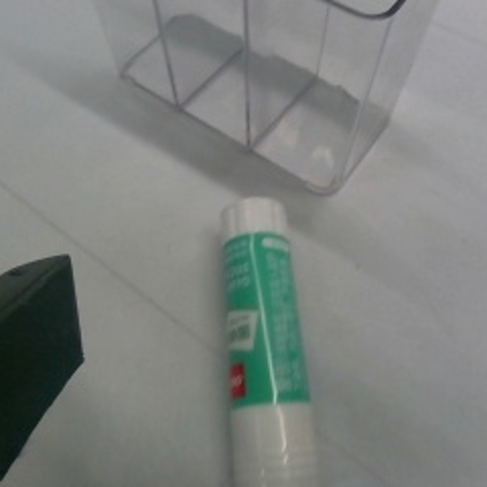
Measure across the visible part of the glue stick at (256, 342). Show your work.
True size ≈ 2.3 cm
Edges: (229, 344), (301, 340)
Size in the image = √((301 − 229)² + (344 − 340)²) = 72 px
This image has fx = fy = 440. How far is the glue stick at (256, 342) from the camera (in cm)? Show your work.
Distance from the camera = focal length × true size ÷ size in the image = 440 × 2.3 ÷ 72 = 14.1 cm
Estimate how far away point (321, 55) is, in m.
0.15
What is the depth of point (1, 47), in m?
0.23
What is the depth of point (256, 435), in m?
0.13
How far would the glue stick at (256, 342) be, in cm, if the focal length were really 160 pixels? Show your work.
Distance from the camera = focal length × true size ÷ size in the image = 160 × 2.3 ÷ 72 = 5.1 cm
